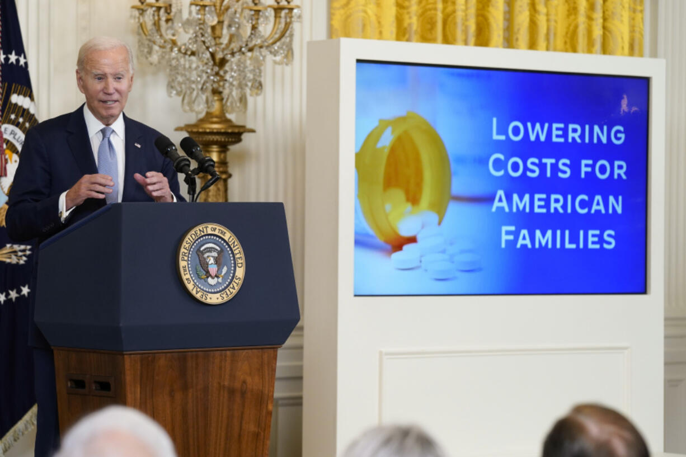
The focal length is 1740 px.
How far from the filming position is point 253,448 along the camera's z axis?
13.1 feet

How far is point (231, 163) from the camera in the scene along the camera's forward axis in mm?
8055

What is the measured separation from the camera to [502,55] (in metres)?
7.18

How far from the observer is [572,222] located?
746 centimetres

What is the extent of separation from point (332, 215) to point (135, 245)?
3.07 meters

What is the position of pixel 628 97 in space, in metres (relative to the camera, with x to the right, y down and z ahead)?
(1.24, -0.57, 7.56)

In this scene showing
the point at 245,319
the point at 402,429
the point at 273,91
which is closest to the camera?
the point at 402,429

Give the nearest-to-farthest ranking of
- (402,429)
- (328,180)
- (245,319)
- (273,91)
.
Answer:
(402,429)
(245,319)
(328,180)
(273,91)

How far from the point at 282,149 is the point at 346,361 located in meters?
1.72

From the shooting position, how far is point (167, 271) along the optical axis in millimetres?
3811

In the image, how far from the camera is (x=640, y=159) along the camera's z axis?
25.0 ft

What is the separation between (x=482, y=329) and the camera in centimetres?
709

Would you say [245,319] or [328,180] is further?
[328,180]

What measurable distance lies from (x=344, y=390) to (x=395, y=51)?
4.42 ft

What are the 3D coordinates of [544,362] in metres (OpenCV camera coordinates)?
(0.83, 0.56, 7.22)

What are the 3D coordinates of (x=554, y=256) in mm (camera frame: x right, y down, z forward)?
(895, 118, 7375)

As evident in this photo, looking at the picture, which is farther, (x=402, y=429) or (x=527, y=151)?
(x=527, y=151)

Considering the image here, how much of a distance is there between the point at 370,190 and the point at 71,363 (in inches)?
119

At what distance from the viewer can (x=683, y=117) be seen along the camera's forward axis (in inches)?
366

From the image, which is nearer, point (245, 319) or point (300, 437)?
point (245, 319)

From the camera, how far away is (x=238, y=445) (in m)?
3.94

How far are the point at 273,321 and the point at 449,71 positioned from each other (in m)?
3.23

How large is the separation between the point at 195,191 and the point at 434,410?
3036 millimetres
